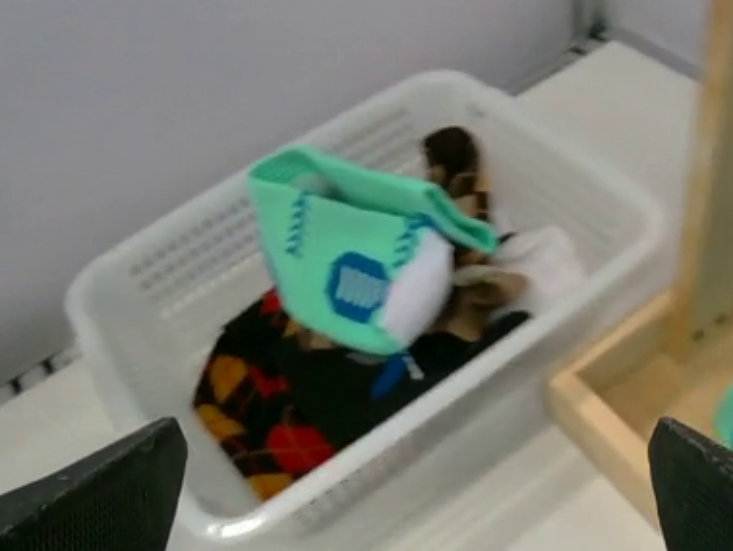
[request] When you look at this picture and think about how far things are from the camera, which would you say is nearer, the spot at [511, 205] or the spot at [58, 329]?
[reply] the spot at [511, 205]
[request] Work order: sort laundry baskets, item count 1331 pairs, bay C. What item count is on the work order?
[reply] 1331 pairs
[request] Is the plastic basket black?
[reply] No, the plastic basket is white.
[request] Give the depth of the spot located at [358, 250] relative to the camera. (in inches)
[reply] 19.9 inches
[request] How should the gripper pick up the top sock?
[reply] Pinch a fold of its fabric gently and lift it straight up, clear of the others.
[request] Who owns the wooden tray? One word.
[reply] Unknown
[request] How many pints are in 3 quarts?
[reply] 6 pints
